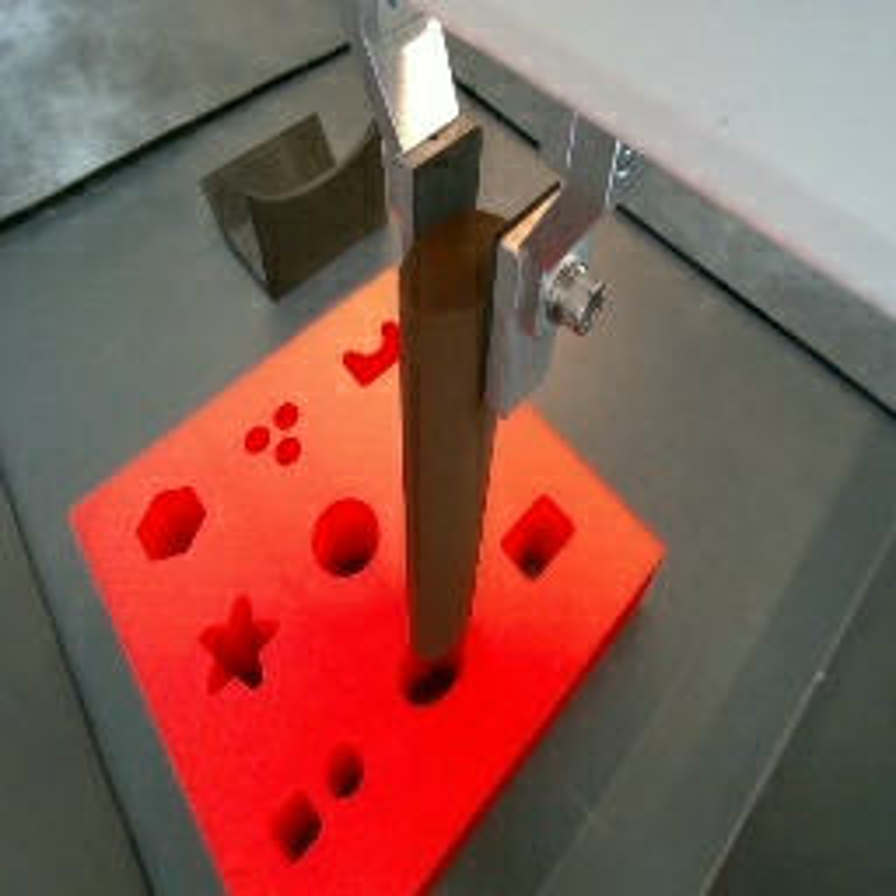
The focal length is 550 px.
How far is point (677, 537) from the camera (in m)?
0.343
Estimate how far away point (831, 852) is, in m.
0.217
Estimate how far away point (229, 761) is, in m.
0.237
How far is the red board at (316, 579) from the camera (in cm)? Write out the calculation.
Real size: about 22.8 cm
Endpoints: (178, 431), (503, 779)
Apparent size = sqrt((503 - 178)^2 + (779 - 431)^2) = 476 px
Distance from the camera = focal length * real size / apparent size = 550 * 22.8 / 476 = 26.3 cm
